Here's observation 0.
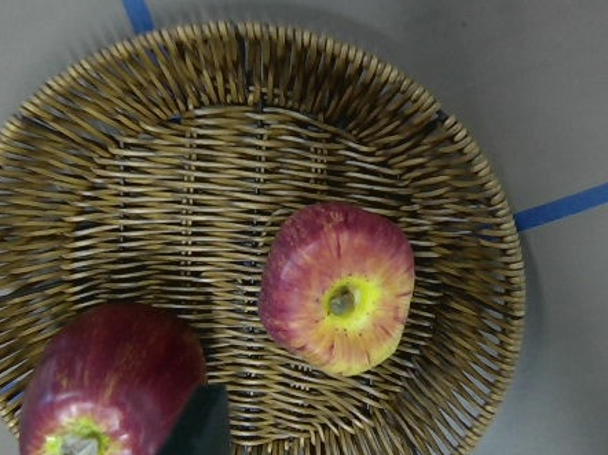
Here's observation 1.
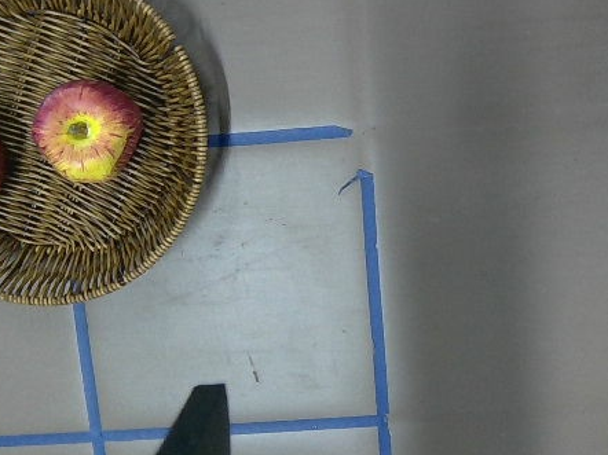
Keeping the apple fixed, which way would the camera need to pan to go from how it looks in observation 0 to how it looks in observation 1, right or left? right
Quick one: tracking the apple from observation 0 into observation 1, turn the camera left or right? left
